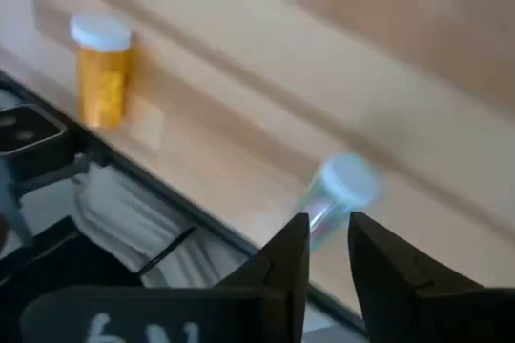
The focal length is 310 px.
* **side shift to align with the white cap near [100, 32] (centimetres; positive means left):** +11.5
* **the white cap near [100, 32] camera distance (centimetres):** 16.0
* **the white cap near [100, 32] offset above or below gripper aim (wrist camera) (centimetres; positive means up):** +6.8
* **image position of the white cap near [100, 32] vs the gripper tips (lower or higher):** higher
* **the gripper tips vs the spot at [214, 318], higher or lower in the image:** higher
